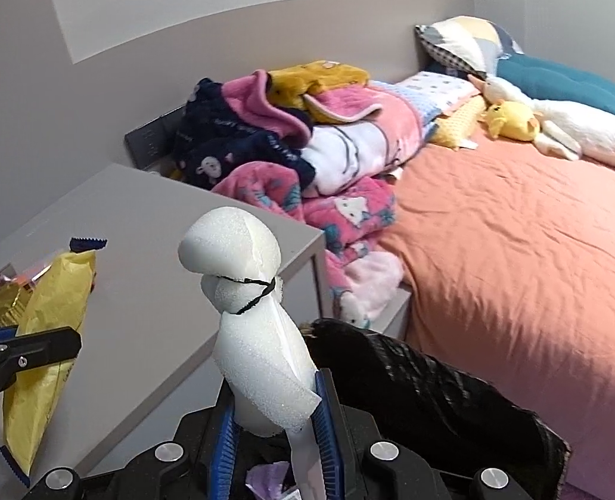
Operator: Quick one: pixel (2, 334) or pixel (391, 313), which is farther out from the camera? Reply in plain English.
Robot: Pixel (391, 313) is the more distant one.
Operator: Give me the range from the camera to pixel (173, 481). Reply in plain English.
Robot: Its depth is about 2.5 inches.
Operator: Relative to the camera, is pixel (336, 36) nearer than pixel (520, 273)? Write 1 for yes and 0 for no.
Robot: 0
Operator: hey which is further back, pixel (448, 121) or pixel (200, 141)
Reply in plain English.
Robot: pixel (448, 121)
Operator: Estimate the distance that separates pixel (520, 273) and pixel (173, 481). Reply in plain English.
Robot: About 30.6 inches, straight-line.
